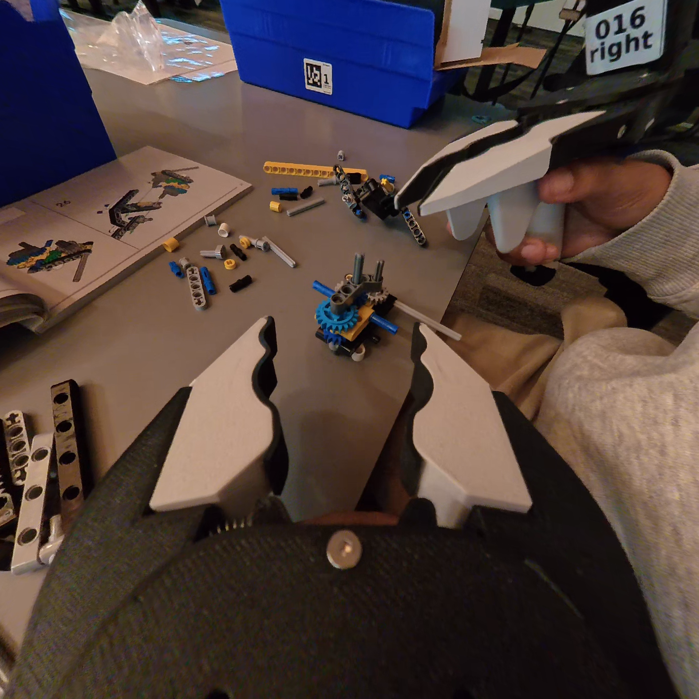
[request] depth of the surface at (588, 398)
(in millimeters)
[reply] approximately 138 millimeters
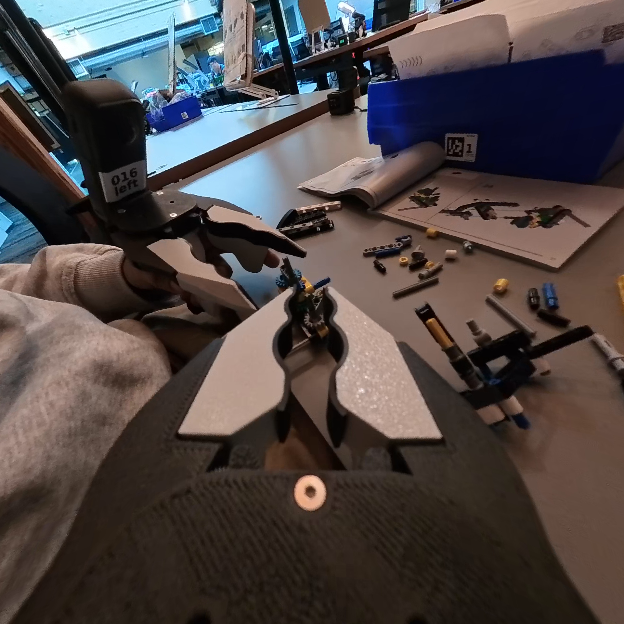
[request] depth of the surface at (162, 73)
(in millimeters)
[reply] approximately 4464 millimeters
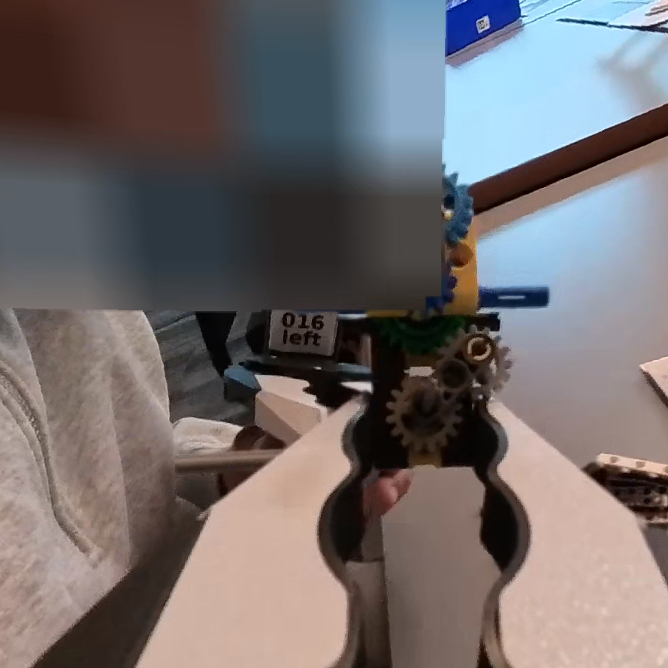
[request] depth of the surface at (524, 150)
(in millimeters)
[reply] approximately 843 millimeters
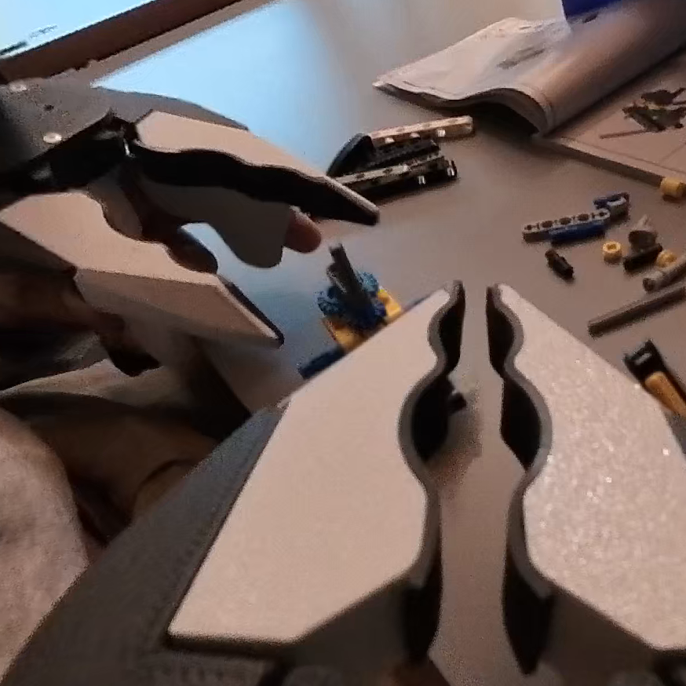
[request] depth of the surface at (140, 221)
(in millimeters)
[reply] approximately 293 millimeters
